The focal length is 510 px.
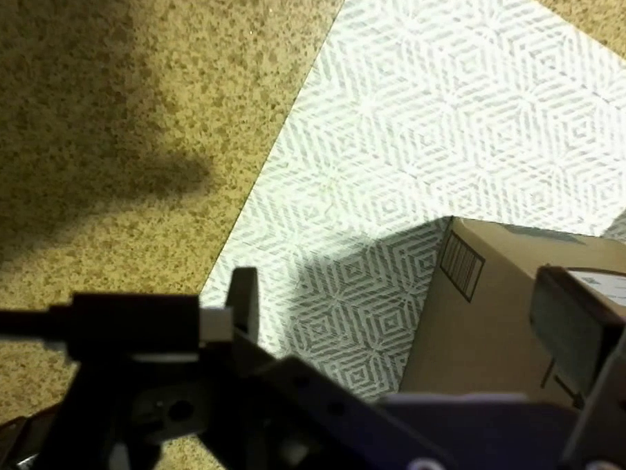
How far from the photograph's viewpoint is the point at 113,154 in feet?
1.326

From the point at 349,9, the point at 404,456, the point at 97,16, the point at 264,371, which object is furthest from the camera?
the point at 349,9

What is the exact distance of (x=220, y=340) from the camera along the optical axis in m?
0.110

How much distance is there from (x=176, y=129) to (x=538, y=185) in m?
0.329

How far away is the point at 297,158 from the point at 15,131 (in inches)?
8.72

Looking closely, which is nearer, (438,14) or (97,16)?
(97,16)

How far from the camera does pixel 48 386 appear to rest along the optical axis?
0.463 meters

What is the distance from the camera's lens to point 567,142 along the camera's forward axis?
0.467m

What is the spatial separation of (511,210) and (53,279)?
415mm

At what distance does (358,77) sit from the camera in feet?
1.368

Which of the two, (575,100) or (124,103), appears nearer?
(124,103)

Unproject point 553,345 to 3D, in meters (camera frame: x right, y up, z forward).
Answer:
(0.070, -0.032, 0.150)

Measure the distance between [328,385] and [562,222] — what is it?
46.7 centimetres

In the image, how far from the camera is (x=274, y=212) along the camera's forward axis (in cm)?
44.1

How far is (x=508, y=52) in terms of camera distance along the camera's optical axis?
1.412 feet

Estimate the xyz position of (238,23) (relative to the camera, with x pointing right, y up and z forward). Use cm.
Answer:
(-5.7, 16.3, 38.9)

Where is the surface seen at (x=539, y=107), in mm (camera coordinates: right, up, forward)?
(199, 112, 451)

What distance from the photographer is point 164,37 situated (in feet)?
1.258

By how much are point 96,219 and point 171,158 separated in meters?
0.082

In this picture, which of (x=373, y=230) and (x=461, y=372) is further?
(x=373, y=230)

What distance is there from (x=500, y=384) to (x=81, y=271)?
343mm

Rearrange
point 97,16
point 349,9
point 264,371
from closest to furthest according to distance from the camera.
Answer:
point 264,371 → point 97,16 → point 349,9

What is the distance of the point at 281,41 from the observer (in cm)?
39.8
